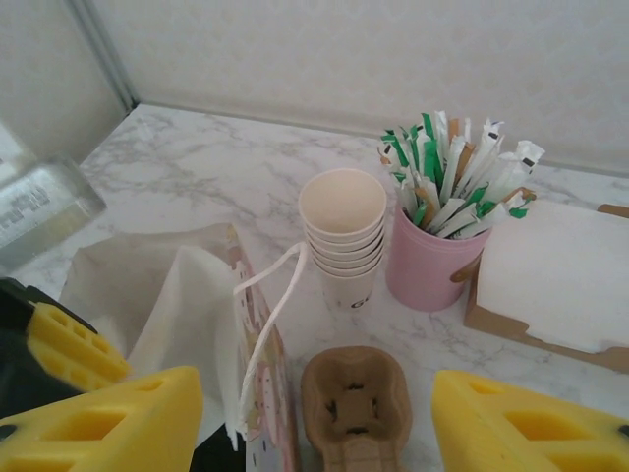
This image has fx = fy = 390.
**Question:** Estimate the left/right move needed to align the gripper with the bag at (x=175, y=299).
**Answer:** 111 mm to the left

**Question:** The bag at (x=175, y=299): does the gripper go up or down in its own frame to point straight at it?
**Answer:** Down

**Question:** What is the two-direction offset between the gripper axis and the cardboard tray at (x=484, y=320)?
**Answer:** 202 mm to the right; 219 mm down

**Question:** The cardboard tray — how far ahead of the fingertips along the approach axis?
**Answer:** Around 310 mm

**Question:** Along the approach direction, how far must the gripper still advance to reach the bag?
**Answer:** Around 183 mm

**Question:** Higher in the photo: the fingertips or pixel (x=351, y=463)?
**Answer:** The fingertips

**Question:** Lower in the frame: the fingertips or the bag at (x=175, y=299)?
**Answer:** The fingertips

